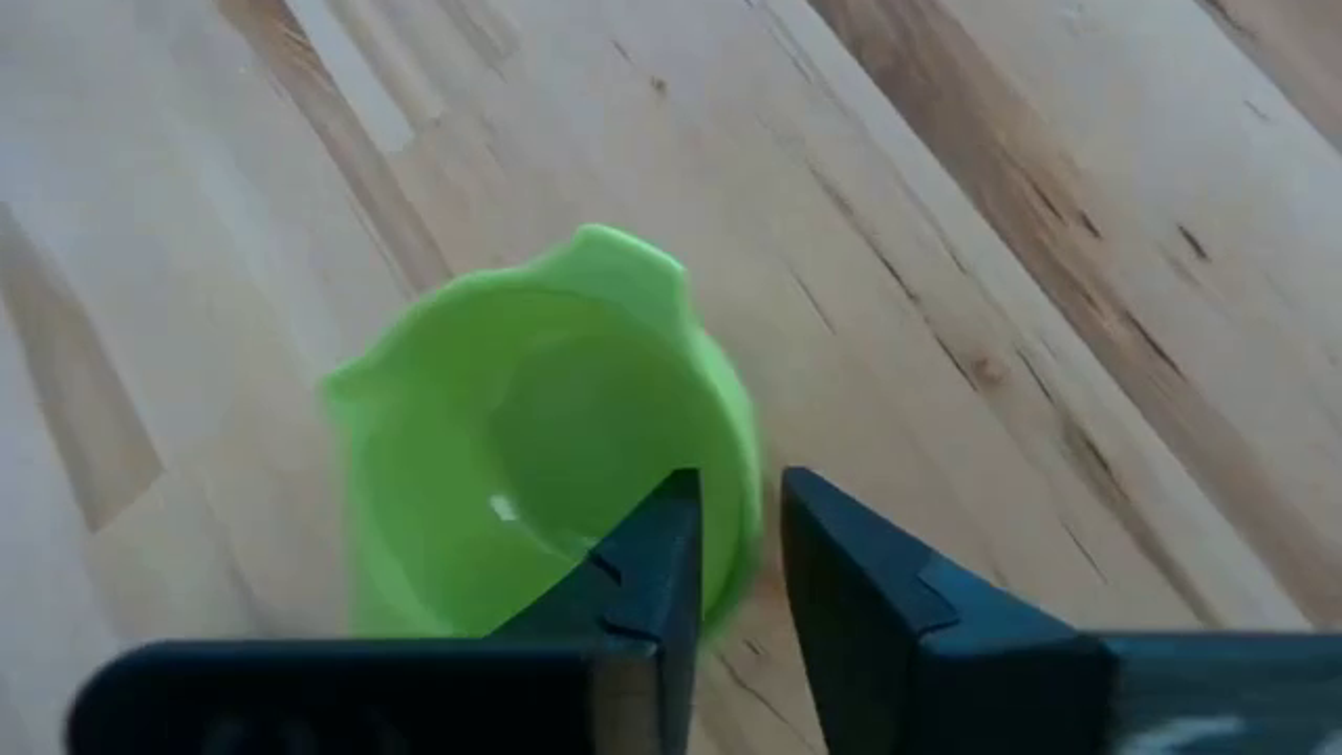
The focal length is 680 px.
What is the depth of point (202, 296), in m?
0.17
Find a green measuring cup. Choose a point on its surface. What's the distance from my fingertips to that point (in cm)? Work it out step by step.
Where the fingertips would meet: pixel (750, 496), depth ≈ 10.9 cm
Green measuring cup: pixel (525, 454), depth ≈ 12.6 cm
Forward = object depth - fingertip depth = 12.6 - 10.9 = 1.7 cm
Right of the fingertips ≈ -4.0 cm
Down from the fingertips ≈ -0.5 cm
Straight-line distance = √(forward² + right² + down²) = √(1.7² + (-4.0)² + (-0.5)²) = 4.4 cm
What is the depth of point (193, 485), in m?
0.17
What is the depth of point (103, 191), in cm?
17.5
